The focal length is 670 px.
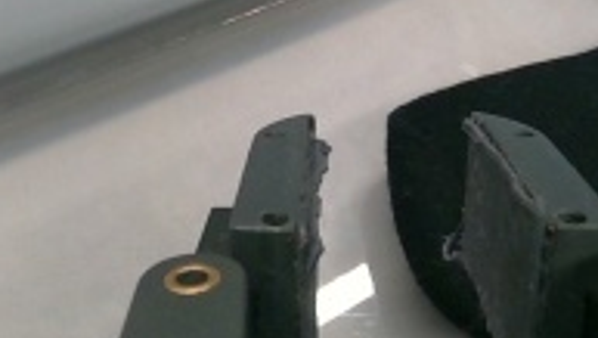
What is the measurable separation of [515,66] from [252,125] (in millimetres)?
77

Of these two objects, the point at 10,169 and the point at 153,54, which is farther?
the point at 153,54

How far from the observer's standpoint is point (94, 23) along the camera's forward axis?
0.170 meters

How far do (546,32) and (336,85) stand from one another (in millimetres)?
68

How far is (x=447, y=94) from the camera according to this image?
0.171m

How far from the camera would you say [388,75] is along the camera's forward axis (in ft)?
0.596

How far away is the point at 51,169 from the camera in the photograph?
0.160m

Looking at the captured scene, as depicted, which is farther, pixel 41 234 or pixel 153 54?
pixel 153 54

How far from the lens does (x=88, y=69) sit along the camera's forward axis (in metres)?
0.175

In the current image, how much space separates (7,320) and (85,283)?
0.016 m

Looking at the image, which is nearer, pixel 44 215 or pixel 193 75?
pixel 44 215

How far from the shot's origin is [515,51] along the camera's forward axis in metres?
0.190

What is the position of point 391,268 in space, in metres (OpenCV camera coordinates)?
(0.021, 0.022, 0.151)

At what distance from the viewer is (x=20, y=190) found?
156 mm

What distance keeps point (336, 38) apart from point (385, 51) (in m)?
0.014

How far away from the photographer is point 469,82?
0.574ft

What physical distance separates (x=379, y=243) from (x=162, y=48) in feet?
0.259

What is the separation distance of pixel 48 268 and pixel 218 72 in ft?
0.213

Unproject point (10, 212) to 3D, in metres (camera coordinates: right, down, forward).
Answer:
(-0.064, 0.010, 0.153)

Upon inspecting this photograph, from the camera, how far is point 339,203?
0.160 metres

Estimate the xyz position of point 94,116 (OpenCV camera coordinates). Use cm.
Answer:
(-5.1, -1.3, 16.9)
